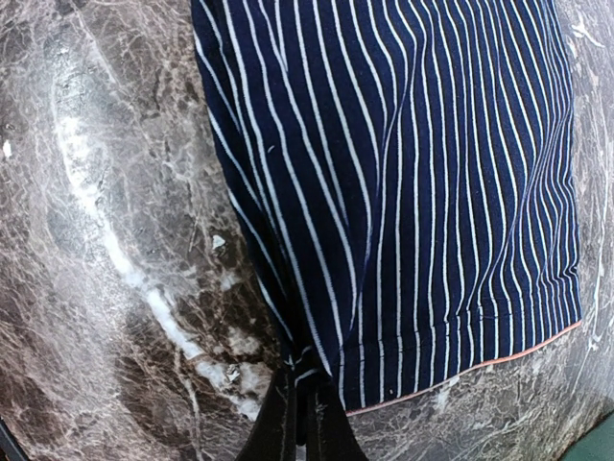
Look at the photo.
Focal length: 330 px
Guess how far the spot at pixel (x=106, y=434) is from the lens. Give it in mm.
The estimated depth of the spot at pixel (x=106, y=434) from the camera is 83 mm.

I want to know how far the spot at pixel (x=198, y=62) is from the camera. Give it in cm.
The depth of the spot at pixel (x=198, y=62) is 8.2 cm.

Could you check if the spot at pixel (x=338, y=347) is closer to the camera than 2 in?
Nope.

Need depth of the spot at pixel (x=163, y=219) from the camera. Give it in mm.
The camera sees the spot at pixel (x=163, y=219) at a depth of 84 mm.

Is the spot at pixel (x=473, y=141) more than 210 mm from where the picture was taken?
Nope.

